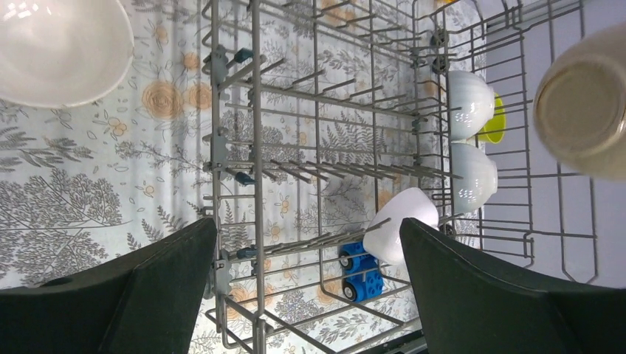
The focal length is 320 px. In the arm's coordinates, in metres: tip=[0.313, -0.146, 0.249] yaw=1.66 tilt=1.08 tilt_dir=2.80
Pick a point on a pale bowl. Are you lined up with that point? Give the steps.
Pale bowl: pixel (59, 44)
Where the gripper would land if lowered straight down: (174, 207)
Error right in the image: about -0.102 m
Error up in the image: about 0.144 m
Image right, in the arm's axes = (cos(yaw), sin(yaw)) = (cos(1.66), sin(1.66)) = (-0.089, 0.996)
Image up, in the arm's axes = (-sin(yaw), cos(yaw)) = (-0.996, -0.089)
Move = error right * image right + error up * image up = -0.102 * (-0.089, 0.996) + 0.144 * (-0.996, -0.089) = (-0.134, -0.114) m
New position = tip + move = (0.313, -0.146) + (-0.134, -0.114) = (0.179, -0.260) m
Length of the move = sqrt((-0.134)^2 + (-0.114)^2) = 0.176 m
Lined up (within 0.02 m)? 0.176 >= 0.02, so no
